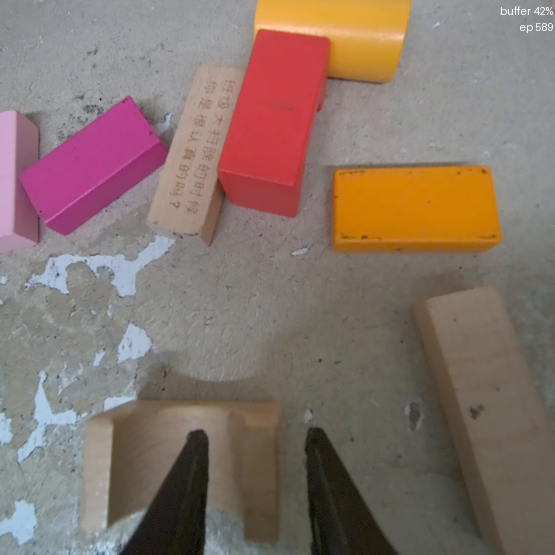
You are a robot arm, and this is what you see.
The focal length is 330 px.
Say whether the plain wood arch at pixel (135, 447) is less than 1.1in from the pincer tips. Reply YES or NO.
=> NO
